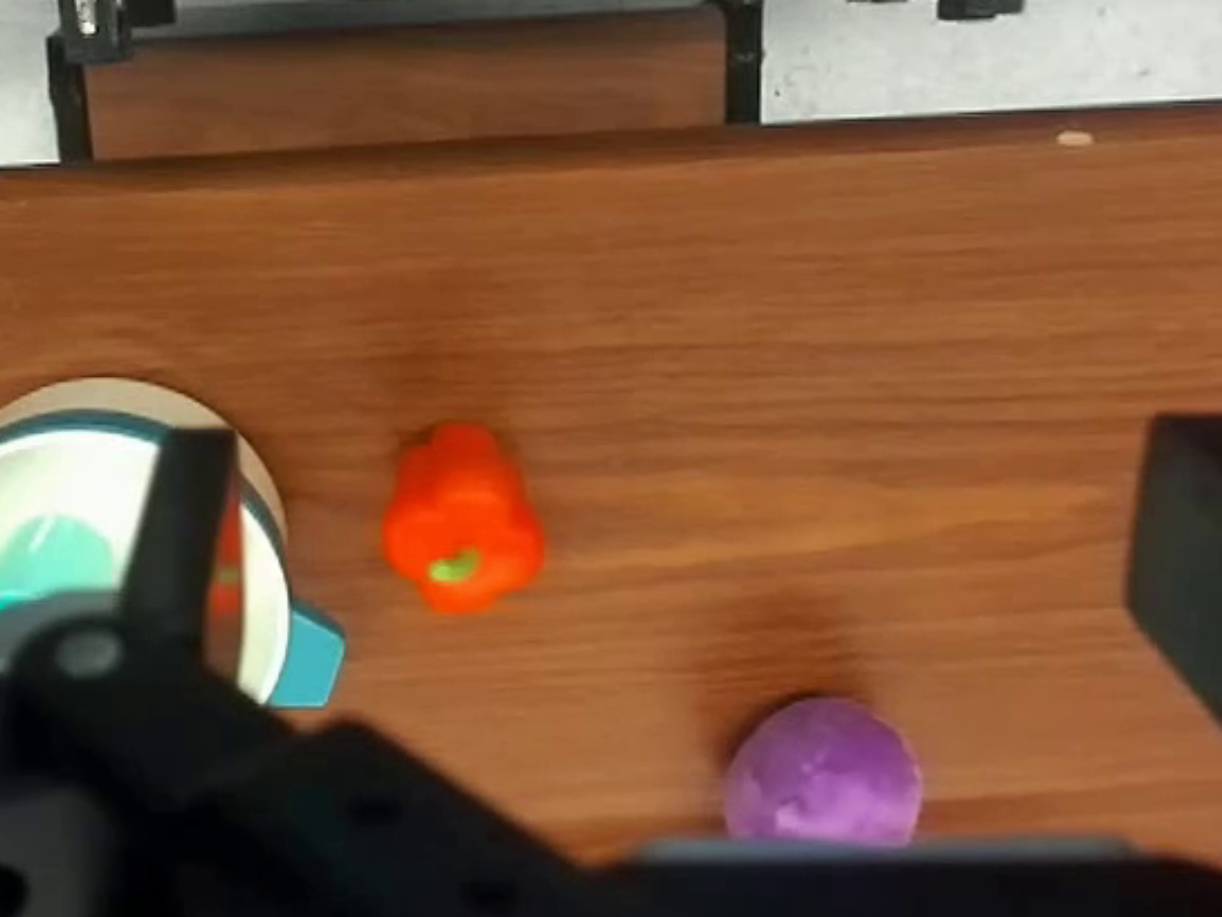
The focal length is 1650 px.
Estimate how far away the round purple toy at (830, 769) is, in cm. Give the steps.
Real size ~ 6.3 cm
Endpoints: (732, 763), (920, 776)
Size in the image = sqrt((920 - 732)**2 + (776 - 763)**2) = 188 px
Distance from the camera = focal length * real size / size in the image = 1650 * 6.3 / 188 = 55.3 cm
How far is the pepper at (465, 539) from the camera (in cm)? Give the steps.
Real size ~ 5.7 cm
Endpoints: (416, 445), (497, 598)
Size in the image = sqrt((497 - 416)**2 + (598 - 445)**2) = 173 px
Distance from the camera = focal length * real size / size in the image = 1650 * 5.7 / 173 = 54.4 cm
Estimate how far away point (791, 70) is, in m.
1.33
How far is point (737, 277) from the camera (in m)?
0.55
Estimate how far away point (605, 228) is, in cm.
54.1
